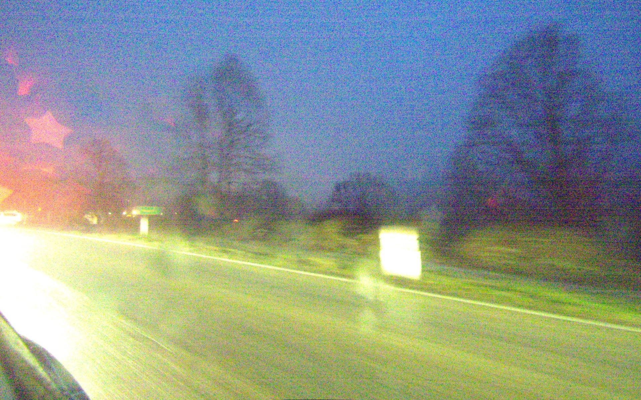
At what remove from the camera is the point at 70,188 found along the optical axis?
63.4m

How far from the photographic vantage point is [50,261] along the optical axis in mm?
9087

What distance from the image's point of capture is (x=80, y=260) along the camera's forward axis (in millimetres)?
9079

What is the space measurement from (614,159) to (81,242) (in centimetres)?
4630

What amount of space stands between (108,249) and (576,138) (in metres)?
41.5

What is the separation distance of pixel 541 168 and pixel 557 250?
27.0 m

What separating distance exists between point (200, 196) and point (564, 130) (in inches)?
1338

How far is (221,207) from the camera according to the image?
96.9ft

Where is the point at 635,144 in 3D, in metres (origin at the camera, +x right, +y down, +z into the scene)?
(31.15, -5.15, 32.40)

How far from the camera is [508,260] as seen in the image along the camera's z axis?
8.65m

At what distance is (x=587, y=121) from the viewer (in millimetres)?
30171

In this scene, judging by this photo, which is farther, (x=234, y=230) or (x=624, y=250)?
(x=234, y=230)

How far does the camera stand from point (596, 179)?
31215 millimetres

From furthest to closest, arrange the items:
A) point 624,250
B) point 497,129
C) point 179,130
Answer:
point 497,129 → point 179,130 → point 624,250

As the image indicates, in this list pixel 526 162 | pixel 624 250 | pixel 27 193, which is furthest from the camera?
pixel 27 193

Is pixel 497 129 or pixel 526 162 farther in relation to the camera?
pixel 526 162

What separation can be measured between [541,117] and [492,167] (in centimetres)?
687

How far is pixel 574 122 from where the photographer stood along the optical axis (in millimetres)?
31499

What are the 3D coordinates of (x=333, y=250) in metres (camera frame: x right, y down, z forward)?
(0.66, 1.89, 12.53)

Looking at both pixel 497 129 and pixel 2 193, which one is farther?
pixel 2 193

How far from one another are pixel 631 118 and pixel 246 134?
1434 inches

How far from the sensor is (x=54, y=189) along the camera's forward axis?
61.2 metres

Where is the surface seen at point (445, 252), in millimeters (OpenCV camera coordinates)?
(4251, 1701, 10916)
